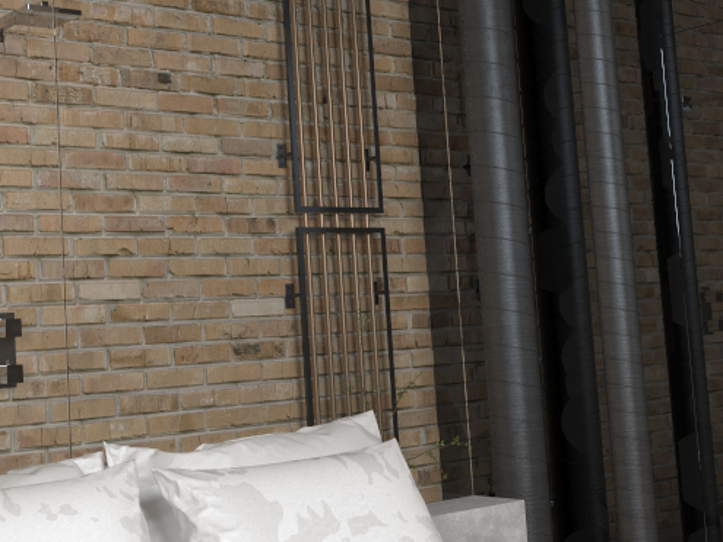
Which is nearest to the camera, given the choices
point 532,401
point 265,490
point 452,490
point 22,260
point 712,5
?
point 265,490

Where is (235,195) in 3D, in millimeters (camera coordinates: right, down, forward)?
(-353, -213, 3614)

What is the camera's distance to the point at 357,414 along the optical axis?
3848mm

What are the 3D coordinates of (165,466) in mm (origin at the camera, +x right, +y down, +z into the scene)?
(-463, 461, 3066)

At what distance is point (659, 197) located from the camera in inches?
184

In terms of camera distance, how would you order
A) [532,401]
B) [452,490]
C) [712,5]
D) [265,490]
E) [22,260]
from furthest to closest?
1. [532,401]
2. [712,5]
3. [452,490]
4. [22,260]
5. [265,490]

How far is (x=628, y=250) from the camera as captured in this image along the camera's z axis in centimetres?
455

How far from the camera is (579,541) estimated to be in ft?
16.3

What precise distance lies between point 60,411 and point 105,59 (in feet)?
3.04

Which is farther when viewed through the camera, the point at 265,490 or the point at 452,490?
the point at 452,490

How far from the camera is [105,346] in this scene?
3.30 metres

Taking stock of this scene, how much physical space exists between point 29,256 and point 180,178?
0.51 m

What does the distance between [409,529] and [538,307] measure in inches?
83.2

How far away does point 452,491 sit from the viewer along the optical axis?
408cm

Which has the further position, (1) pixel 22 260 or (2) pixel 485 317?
(2) pixel 485 317

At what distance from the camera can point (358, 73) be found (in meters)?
3.95

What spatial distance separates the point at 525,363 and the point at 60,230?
219 cm

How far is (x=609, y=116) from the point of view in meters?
4.56

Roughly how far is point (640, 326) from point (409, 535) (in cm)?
191

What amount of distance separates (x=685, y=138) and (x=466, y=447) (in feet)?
4.48

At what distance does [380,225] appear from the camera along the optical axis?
13.0 ft

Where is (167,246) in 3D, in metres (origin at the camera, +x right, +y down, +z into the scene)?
(-0.52, -0.07, 3.45)

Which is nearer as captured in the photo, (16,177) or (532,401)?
(16,177)
